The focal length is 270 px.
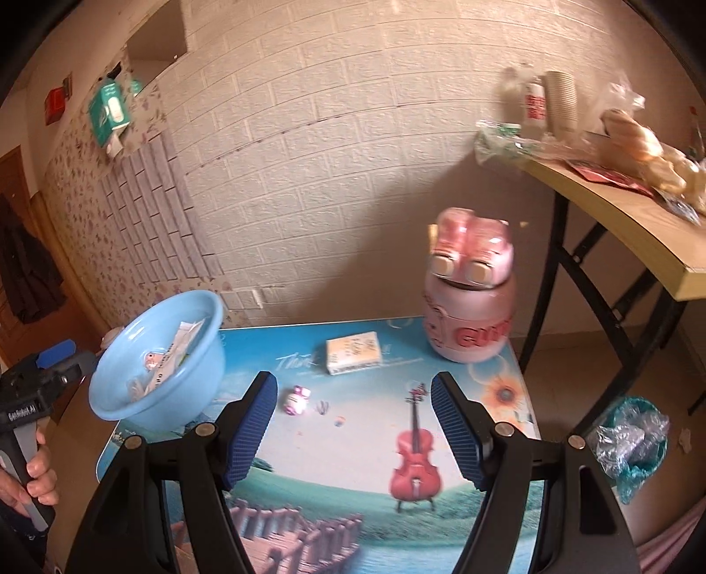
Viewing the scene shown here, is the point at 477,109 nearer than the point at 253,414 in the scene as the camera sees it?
No

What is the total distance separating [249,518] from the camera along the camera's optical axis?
0.596ft

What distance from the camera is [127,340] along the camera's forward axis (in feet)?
1.113

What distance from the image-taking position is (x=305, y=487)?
0.683ft

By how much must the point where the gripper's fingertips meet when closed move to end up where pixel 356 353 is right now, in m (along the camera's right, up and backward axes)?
(0.002, -0.022, -0.183)

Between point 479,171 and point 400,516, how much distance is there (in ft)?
2.265

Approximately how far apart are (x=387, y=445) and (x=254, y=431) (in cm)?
18.5

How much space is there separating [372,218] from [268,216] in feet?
1.006

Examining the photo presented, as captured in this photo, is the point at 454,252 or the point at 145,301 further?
the point at 145,301

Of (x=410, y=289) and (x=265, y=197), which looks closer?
(x=265, y=197)

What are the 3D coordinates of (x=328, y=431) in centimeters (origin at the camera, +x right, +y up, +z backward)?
(-2.6, -13.2, -25.8)

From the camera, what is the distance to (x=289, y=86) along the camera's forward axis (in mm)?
498

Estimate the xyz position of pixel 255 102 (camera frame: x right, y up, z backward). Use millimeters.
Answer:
(-259, 528, -529)

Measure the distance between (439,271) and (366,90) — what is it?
0.532 m

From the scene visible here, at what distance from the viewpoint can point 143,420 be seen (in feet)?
0.722

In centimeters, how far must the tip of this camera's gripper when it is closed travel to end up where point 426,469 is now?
15.0

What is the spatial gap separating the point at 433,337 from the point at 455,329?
3.7cm

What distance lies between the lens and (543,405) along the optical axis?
27.62 inches

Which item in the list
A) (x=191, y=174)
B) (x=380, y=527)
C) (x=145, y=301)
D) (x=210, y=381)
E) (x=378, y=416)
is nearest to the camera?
(x=380, y=527)

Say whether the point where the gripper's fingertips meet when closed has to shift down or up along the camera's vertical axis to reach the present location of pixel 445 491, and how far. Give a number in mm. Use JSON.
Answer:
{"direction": "down", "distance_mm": 125}

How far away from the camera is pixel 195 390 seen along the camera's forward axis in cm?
26.8

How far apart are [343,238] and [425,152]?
329mm

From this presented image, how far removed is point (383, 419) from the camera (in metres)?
0.259

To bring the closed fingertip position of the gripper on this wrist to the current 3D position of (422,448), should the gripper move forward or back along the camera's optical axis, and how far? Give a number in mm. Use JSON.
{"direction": "forward", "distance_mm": 93}

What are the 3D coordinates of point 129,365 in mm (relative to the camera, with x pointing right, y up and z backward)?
(-379, -105, -331)

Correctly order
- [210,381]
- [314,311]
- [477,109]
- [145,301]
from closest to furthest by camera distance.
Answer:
1. [210,381]
2. [477,109]
3. [314,311]
4. [145,301]

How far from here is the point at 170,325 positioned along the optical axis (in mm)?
390
